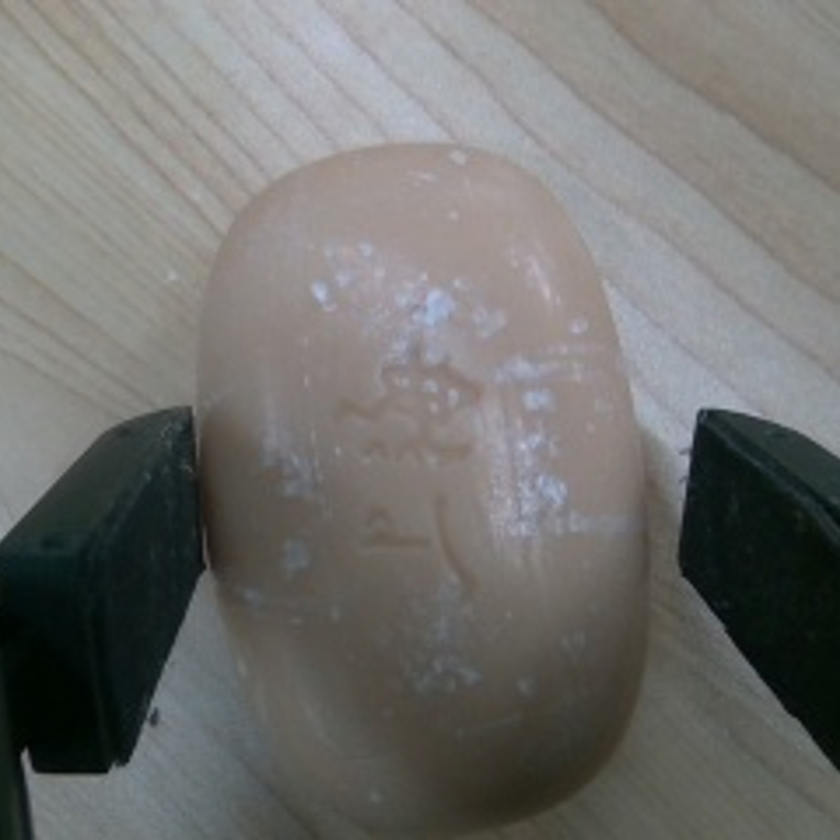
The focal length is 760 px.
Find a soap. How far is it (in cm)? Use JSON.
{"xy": [425, 456], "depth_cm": 9.0}
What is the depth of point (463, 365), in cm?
9.0
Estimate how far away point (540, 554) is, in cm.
8.9
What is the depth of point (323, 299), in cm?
9.2
